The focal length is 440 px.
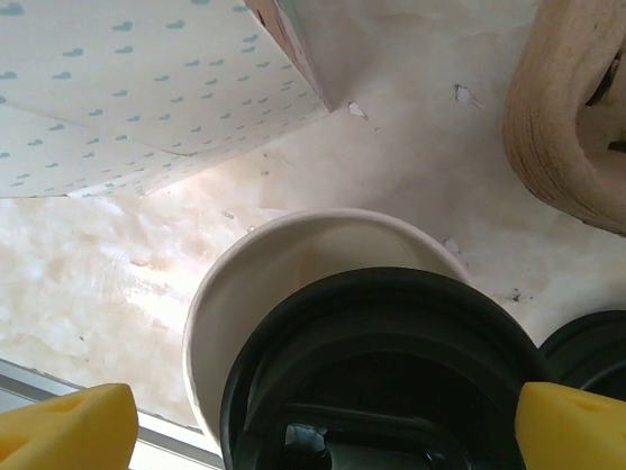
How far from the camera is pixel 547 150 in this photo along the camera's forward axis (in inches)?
5.06

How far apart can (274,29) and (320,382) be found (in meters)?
0.087

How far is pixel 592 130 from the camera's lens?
0.529ft

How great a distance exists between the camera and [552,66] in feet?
0.409

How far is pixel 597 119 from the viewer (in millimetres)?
161

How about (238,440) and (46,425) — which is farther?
(238,440)

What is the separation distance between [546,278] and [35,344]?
0.289 m

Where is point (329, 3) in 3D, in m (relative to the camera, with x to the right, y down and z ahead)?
(0.008, -0.112, 0.214)

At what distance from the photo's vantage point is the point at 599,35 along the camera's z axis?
4.82 inches

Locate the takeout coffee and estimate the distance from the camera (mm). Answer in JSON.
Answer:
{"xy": [380, 335], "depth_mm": 97}

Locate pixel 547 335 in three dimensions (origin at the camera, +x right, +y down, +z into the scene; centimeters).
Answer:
(11.7, 5.0, 21.6)

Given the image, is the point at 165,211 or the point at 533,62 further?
the point at 165,211

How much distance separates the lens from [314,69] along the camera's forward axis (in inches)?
8.52

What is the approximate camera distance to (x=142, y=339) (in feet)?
0.830

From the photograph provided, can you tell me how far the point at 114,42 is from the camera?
8.3cm

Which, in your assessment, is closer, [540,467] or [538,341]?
[540,467]

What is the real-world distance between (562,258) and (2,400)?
332 millimetres

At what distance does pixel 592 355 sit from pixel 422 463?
12.6cm
